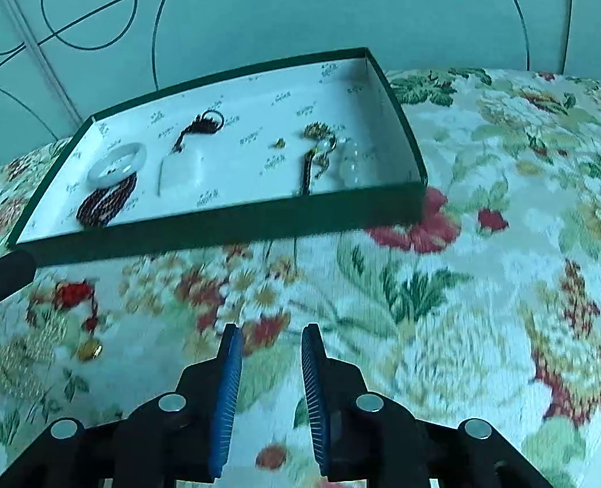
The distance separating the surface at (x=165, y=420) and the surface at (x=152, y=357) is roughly 13 centimeters.
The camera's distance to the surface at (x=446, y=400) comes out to 14 centimeters.
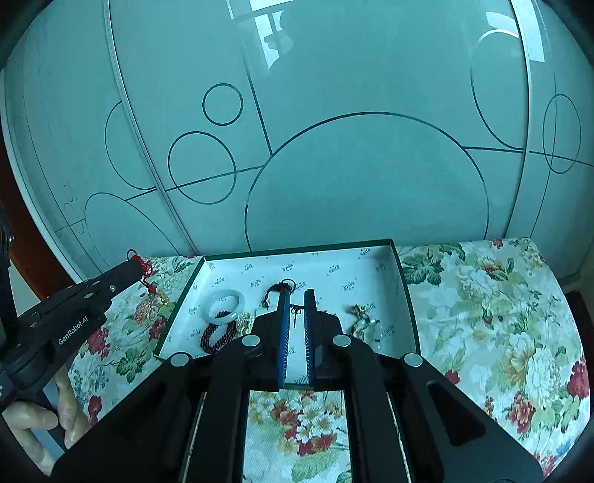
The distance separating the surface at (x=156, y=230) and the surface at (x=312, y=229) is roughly 40 centimeters.
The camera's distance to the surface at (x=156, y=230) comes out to 51 centimeters.
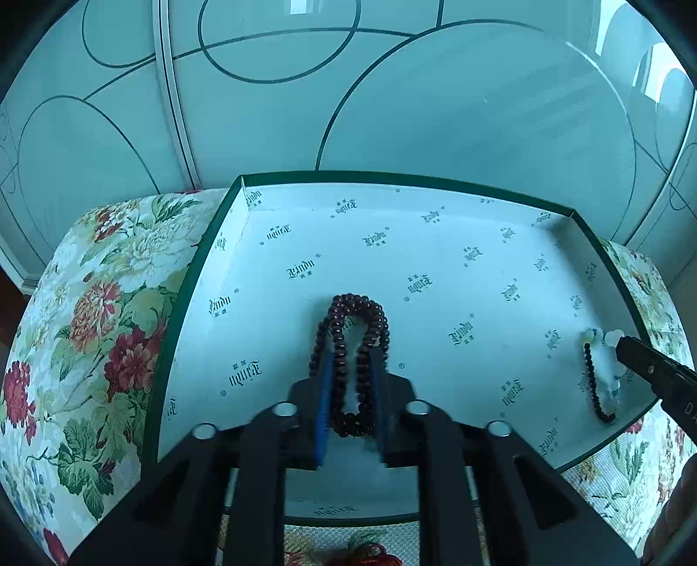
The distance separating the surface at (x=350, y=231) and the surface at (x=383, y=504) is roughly 18 centimeters.
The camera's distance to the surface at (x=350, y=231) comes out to 20 centimeters.
